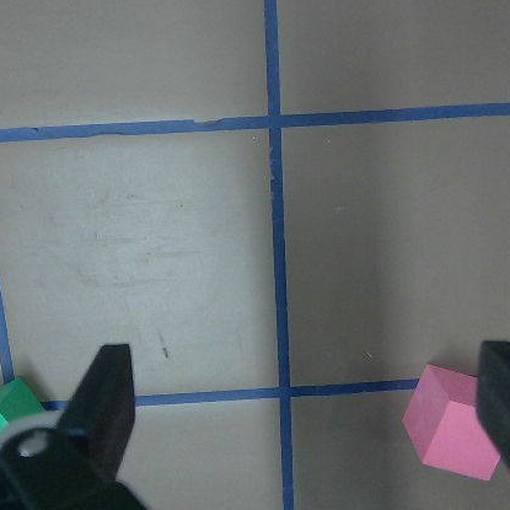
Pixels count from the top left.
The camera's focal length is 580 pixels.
(1) After a horizontal flip of this photo, the green cube near 14,402 would be on which side of the gripper: left or right?
A) left B) right
Solution: B) right
(2) Copying the photo's arrangement of the green cube near 14,402 and the pink cube near 451,441 onto a shelf, which side would the pink cube near 451,441 occupy, left or right?
A) right B) left
Solution: A) right
(3) If the gripper closed right now aiming at the pink cube near 451,441, on which side of the pink cube near 451,441, from the camera's view, would the gripper close, right or left?
A) right B) left
Solution: B) left
